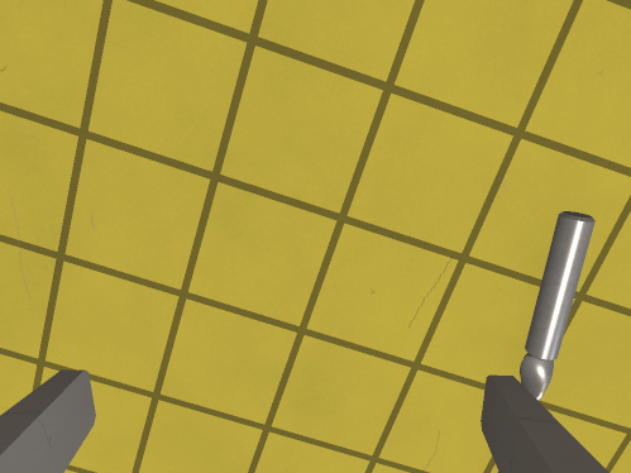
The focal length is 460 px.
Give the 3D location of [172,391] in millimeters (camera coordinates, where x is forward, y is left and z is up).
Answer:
(149, 46, -50)

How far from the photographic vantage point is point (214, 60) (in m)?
0.120

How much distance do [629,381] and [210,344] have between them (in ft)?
0.433

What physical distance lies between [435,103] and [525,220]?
4.3 cm

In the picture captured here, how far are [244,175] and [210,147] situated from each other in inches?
0.47

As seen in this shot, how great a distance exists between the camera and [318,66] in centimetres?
12.0

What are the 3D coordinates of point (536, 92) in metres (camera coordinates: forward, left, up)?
(0.121, -0.058, 0.038)

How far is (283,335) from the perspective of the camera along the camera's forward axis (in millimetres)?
142

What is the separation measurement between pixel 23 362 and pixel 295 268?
3.66 inches

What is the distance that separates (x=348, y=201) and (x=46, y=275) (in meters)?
0.093

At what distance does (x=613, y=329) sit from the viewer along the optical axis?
13.9cm

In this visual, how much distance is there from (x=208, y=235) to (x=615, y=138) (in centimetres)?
11.6

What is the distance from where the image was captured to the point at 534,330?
0.134 metres

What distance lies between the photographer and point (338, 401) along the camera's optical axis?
0.148 metres

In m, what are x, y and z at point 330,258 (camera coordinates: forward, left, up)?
(0.135, -0.004, -0.007)

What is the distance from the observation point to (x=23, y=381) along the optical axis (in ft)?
0.488

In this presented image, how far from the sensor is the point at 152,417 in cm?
15.2

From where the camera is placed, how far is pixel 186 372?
14.7 cm
